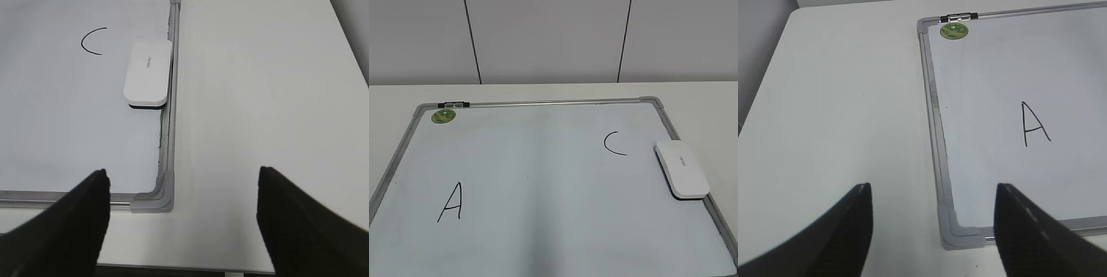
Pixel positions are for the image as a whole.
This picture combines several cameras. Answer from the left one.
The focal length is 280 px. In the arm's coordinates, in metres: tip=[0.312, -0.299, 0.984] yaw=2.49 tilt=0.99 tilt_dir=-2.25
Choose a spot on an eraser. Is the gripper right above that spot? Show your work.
Eraser: pixel (148, 71)
Going straight down, the gripper lands at: (173, 257)
Offset right in the image ≈ -0.037 m
Offset up in the image ≈ 0.238 m
Image right, in the arm's axes = (cos(yaw), sin(yaw)) = (cos(2.49), sin(2.49)) = (-0.795, 0.606)
Image up, in the arm's axes = (-sin(yaw), cos(yaw)) = (-0.606, -0.795)
Move = offset right × image right + offset up × image up = -0.037 × (-0.795, 0.606) + 0.238 × (-0.606, -0.795) = (-0.115, -0.212) m
New position = tip + move = (0.312, -0.299) + (-0.115, -0.212) = (0.197, -0.511) m
Distance to move = √((-0.115)² + (-0.212)²) = 0.241 m
Lined up (within 0.02 m)? 0.241 ≥ 0.02, so no
